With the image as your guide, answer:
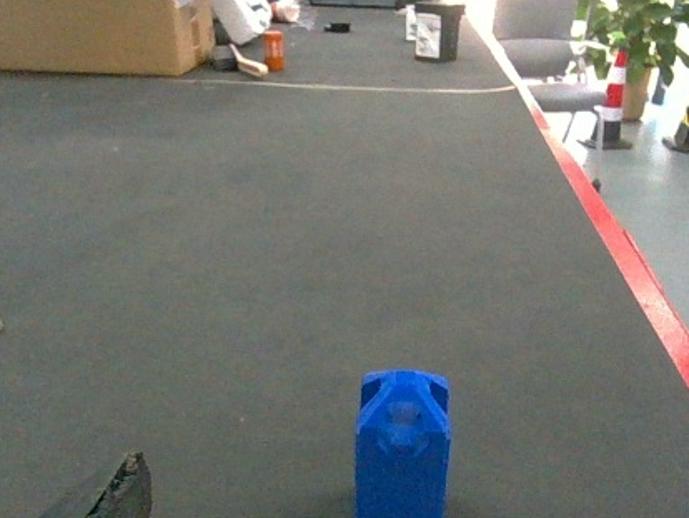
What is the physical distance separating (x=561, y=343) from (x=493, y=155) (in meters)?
0.53

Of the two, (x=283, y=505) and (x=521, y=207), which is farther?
(x=521, y=207)

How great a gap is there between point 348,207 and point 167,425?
0.44m

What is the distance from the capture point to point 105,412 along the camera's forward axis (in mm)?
450

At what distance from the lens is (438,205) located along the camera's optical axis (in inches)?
32.82

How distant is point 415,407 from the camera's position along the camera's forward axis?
1.052 feet

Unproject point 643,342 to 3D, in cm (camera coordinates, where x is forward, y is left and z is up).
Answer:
(53.6, -24.6, -6.8)

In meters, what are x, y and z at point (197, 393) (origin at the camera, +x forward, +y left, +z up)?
(0.468, 0.104, -0.096)

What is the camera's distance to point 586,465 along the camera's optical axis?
0.40 meters

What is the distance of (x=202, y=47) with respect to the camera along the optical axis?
5.505ft

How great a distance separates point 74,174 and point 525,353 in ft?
2.21

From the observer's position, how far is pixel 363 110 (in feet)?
4.08

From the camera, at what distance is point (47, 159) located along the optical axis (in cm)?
98.1

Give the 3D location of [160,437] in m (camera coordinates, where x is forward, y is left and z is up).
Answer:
(0.425, 0.119, -0.115)

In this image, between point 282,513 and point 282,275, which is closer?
point 282,513

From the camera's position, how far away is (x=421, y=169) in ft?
3.13

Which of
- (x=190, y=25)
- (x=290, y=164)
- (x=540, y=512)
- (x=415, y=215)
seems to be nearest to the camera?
(x=540, y=512)

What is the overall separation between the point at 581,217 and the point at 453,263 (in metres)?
0.22

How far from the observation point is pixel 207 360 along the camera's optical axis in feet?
1.66

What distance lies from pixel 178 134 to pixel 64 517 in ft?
3.54

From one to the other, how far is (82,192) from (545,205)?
58.0 cm

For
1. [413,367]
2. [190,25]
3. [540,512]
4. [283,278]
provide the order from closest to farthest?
[540,512], [413,367], [283,278], [190,25]

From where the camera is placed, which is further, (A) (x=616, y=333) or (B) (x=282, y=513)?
(A) (x=616, y=333)
